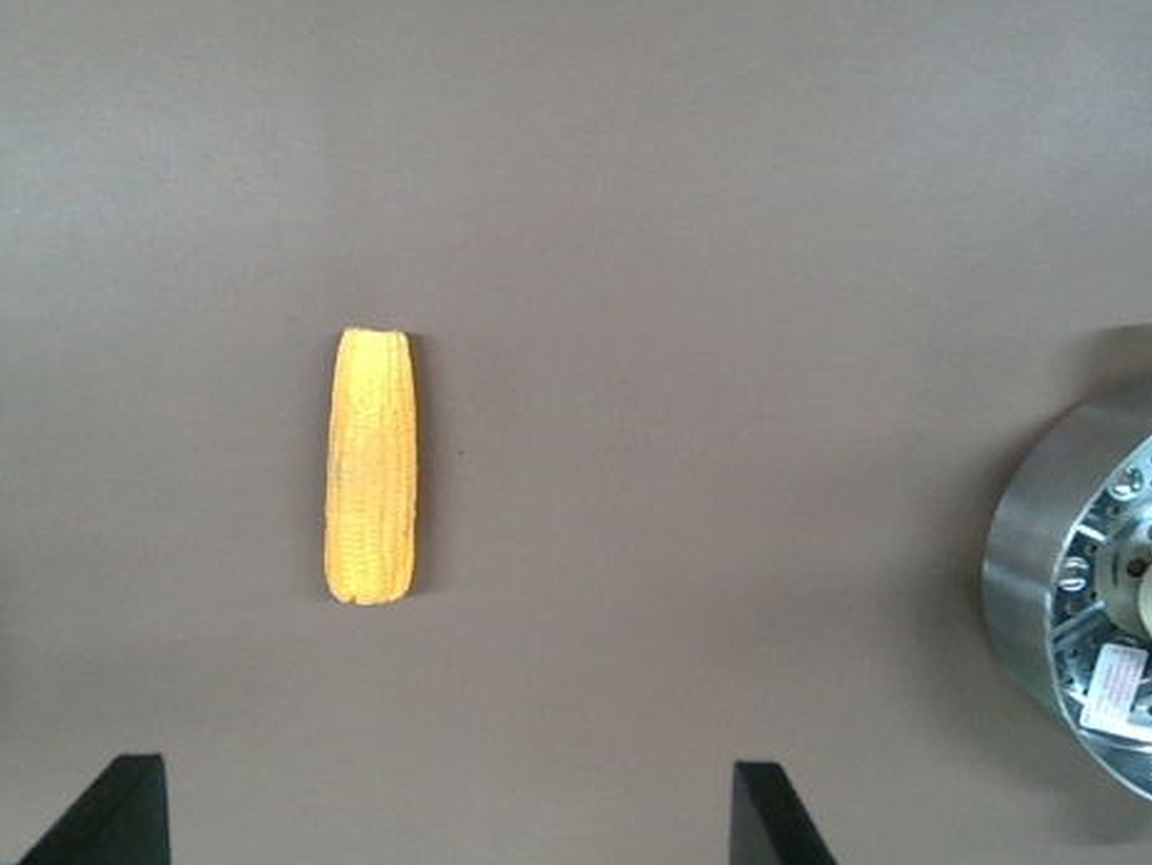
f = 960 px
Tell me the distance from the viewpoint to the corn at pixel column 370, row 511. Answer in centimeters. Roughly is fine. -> 52
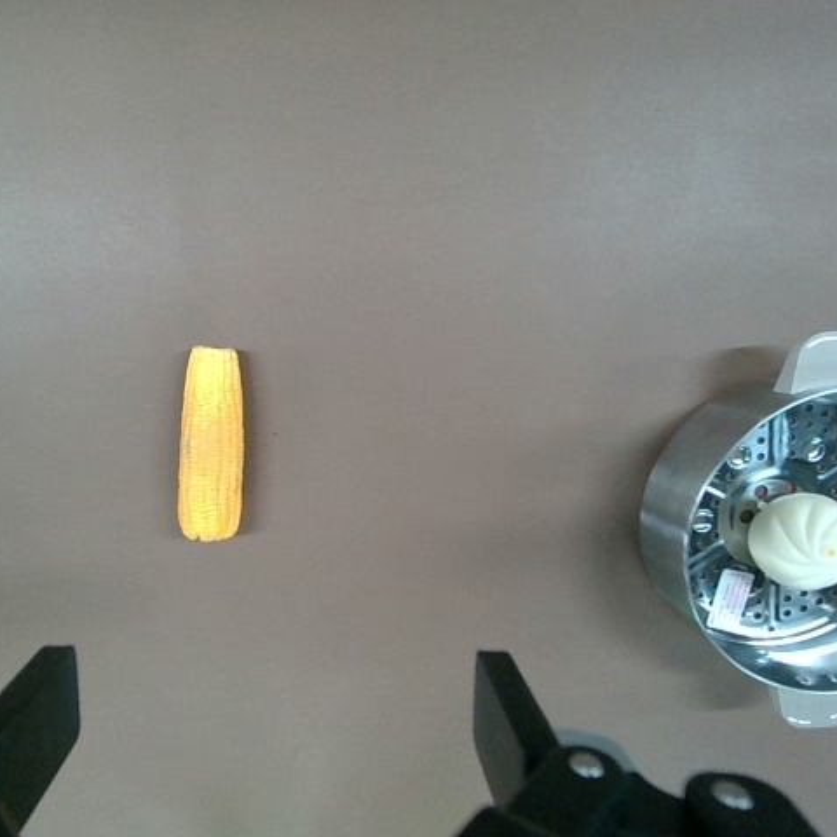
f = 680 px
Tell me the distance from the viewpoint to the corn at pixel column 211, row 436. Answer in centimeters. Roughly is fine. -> 52
